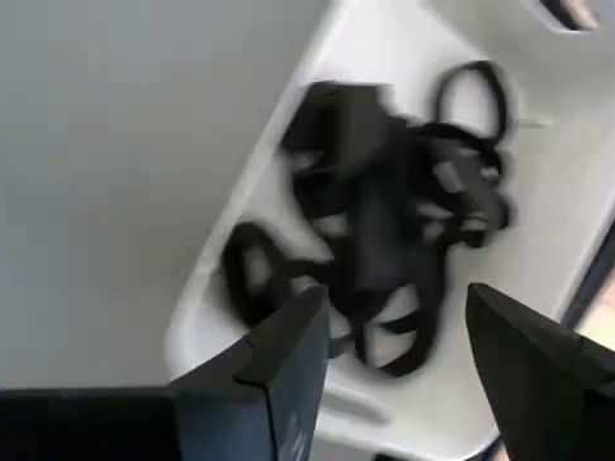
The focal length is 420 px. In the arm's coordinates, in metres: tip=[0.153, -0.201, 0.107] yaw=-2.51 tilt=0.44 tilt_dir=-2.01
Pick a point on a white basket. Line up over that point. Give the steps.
White basket: pixel (590, 78)
Where the gripper would land: (302, 239)
Offset right in the picture ≈ 0.130 m
Offset up in the picture ≈ 0.077 m
Picture right, in the arm's axes = (cos(yaw), sin(yaw)) = (cos(-2.51), sin(-2.51)) = (-0.807, -0.590)
Picture up, in the arm's axes = (-sin(yaw), cos(yaw)) = (0.590, -0.807)
Move = offset right × picture right + offset up × picture up = 0.130 × (-0.807, -0.590) + 0.077 × (0.590, -0.807) = (-0.059, -0.139) m
New position = tip + move = (0.153, -0.201) + (-0.059, -0.139) = (0.094, -0.340) m
Length of the move = √((-0.059)² + (-0.139)²) = 0.151 m
Lined up to begin with (within 0.02 m)? 0.151 ≥ 0.02, so no
